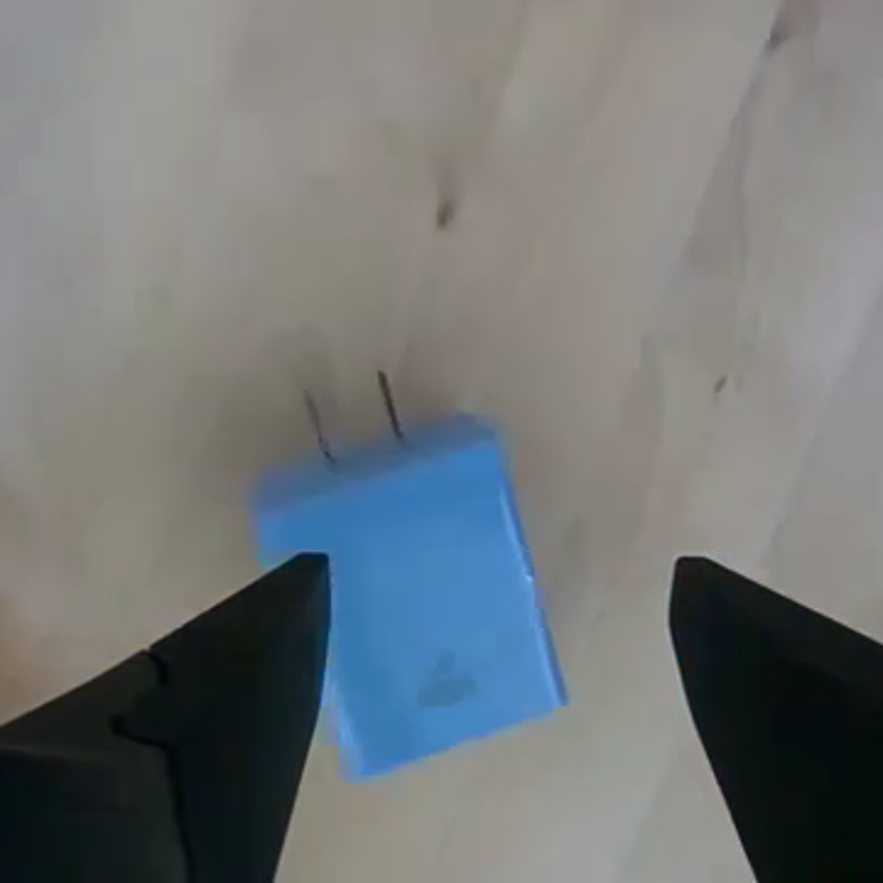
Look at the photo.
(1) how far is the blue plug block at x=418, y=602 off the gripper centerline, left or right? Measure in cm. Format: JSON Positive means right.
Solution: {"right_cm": -1.1}
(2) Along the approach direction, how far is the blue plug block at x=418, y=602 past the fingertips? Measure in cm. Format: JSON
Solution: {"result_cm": 3.0}
